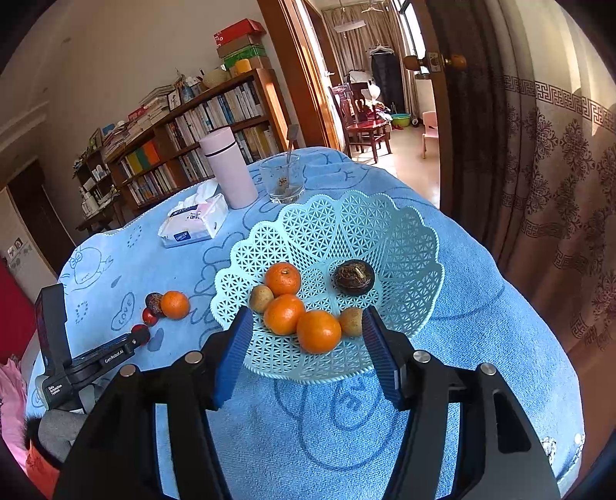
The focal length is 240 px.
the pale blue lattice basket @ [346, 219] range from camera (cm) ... 27.5
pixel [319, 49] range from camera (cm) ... 203.0
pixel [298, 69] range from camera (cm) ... 101.2
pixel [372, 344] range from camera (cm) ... 9.6
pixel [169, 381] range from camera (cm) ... 6.0
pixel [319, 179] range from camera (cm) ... 43.6
